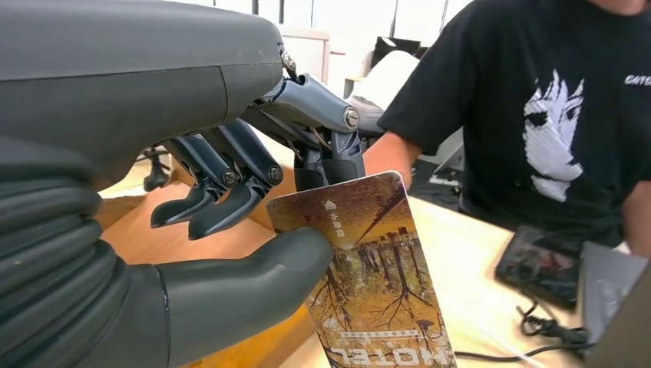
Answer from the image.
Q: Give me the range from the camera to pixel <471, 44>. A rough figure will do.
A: 469mm
